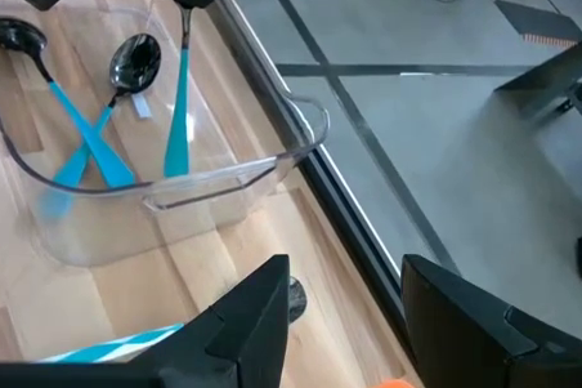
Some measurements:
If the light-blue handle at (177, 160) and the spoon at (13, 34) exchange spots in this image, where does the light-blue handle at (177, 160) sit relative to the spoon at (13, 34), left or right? left
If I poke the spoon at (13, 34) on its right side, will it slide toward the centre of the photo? no
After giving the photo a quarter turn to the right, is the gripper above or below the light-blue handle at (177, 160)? below
